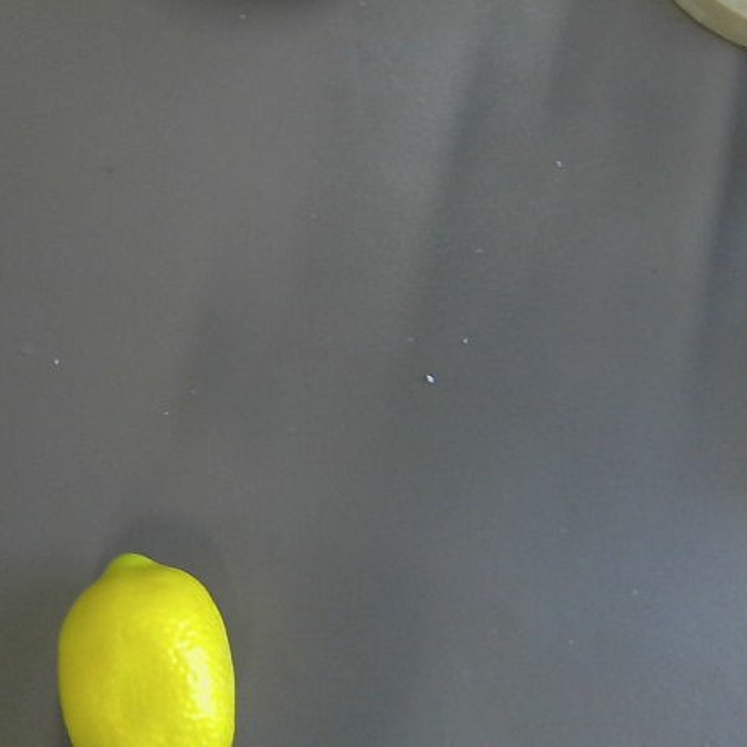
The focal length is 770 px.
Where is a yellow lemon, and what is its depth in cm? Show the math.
Location: (145, 664)
Opposite edges: (59, 650), (228, 650)
Apparent size = 228 - 59 = 169 px
True size ≈ 6.1 cm
Depth = focal length * true size / apparent size = 770 * 6.1 / 169 = 27.8 cm
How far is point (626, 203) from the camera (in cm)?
35.4
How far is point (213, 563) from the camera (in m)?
0.327
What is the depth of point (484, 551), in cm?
32.3
